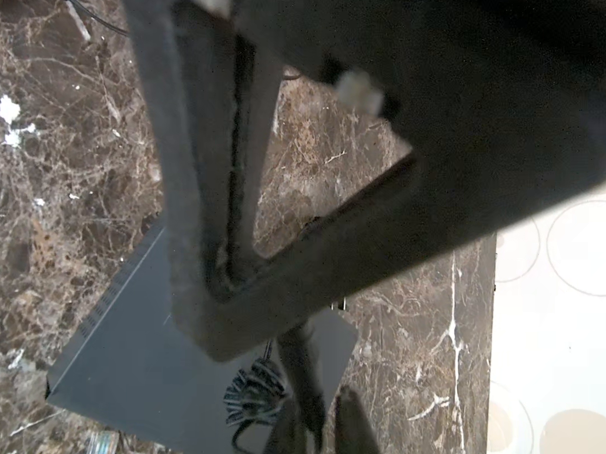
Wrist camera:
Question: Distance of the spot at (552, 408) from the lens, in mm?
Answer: It's 443 mm away.

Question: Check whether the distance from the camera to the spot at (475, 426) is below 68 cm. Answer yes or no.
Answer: Yes.

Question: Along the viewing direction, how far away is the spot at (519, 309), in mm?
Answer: Close to 480 mm.

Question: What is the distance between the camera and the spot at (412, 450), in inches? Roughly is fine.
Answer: 14 in from the camera.

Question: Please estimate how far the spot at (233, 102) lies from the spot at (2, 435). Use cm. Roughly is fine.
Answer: My estimate is 20 cm.

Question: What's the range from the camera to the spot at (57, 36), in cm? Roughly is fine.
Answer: Somewhere near 18 cm.

